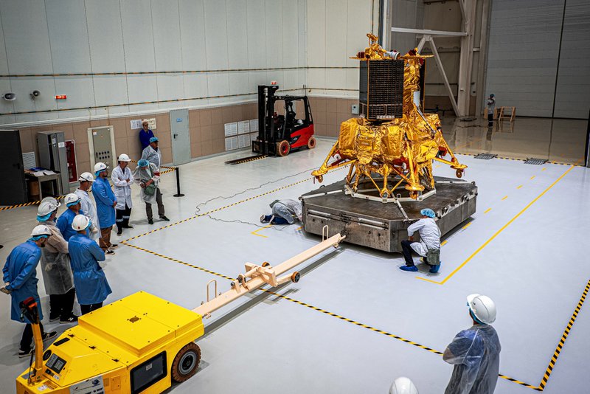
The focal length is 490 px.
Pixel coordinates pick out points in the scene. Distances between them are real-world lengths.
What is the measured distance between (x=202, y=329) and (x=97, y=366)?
1.25 meters

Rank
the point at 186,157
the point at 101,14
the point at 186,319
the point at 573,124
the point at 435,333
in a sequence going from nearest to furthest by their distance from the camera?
the point at 186,319
the point at 435,333
the point at 101,14
the point at 186,157
the point at 573,124

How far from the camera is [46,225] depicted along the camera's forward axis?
6.46 metres

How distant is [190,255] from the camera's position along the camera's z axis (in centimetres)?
924

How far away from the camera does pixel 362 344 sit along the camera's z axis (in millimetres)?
6250

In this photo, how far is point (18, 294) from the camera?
593 centimetres

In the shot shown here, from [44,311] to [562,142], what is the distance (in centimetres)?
2077

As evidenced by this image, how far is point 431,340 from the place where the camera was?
6.33 m

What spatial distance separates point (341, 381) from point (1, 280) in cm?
623

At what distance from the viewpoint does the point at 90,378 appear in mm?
4617

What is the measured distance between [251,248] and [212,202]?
3542 mm

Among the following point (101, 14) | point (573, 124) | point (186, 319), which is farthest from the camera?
point (573, 124)

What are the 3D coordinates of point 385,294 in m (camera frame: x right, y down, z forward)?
(1.41, 1.52, 7.63)

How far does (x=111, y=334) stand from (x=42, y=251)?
6.86 feet

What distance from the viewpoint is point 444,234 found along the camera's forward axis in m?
10.1

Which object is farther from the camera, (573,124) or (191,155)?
(573,124)

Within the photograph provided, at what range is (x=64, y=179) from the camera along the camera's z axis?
13344 mm

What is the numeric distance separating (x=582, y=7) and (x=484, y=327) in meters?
27.8

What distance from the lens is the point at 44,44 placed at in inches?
511

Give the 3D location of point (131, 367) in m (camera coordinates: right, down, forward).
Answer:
(-1.63, 1.69, 4.86)

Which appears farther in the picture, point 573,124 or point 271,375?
point 573,124

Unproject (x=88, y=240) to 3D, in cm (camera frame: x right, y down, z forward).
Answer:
(-255, 54, 602)
